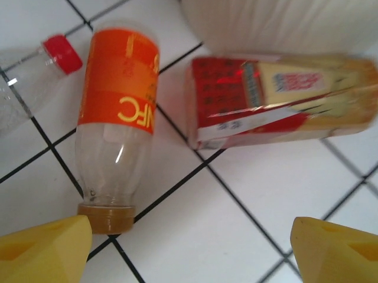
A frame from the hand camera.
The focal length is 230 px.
Judging by the image, how wide do you think the orange-labelled bottle @ (118, 106) is? About 0.053 m, judging by the image.
